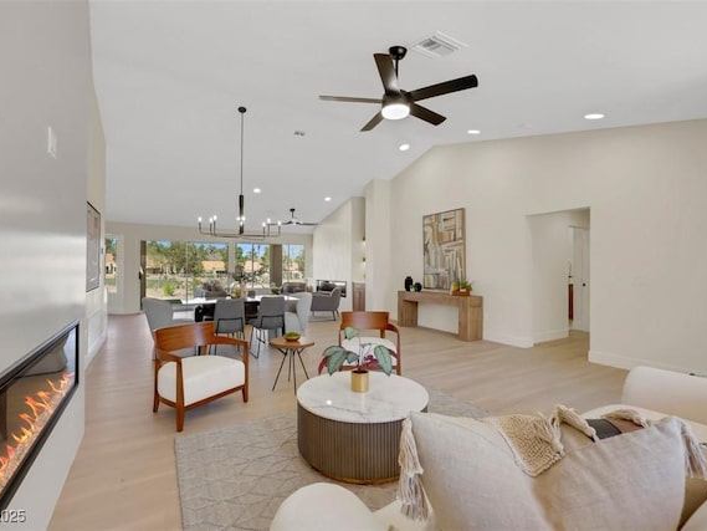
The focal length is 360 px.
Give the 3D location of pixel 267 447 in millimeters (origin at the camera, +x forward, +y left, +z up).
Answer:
(2685, 636, -1344)

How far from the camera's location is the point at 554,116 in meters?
4.50

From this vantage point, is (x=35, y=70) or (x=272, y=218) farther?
(x=272, y=218)

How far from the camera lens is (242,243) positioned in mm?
11462

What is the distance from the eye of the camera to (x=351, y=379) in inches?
110

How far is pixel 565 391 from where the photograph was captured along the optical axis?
3.90 metres

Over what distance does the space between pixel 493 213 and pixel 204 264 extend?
8370 mm

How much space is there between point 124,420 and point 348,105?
179 inches

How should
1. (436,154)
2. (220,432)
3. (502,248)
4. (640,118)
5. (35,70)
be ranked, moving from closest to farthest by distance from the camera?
(35,70) < (220,432) < (640,118) < (502,248) < (436,154)

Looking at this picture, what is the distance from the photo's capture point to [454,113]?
4884 mm

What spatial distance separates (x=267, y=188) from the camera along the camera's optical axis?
337 inches

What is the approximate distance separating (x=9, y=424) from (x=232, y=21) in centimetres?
319

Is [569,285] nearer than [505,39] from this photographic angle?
No

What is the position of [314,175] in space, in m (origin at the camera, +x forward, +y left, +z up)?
(8.10, 0.86, 2.00)

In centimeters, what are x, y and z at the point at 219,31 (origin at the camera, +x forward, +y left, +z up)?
(325, 120, 210)

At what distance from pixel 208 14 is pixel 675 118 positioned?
16.5ft

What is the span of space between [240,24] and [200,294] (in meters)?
6.11

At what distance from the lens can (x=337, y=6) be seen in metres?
2.78

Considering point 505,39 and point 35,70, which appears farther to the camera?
point 505,39

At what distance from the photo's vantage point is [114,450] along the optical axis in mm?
2628

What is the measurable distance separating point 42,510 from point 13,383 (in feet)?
2.83

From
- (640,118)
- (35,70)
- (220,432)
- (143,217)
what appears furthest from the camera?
(143,217)

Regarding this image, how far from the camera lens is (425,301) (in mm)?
7182
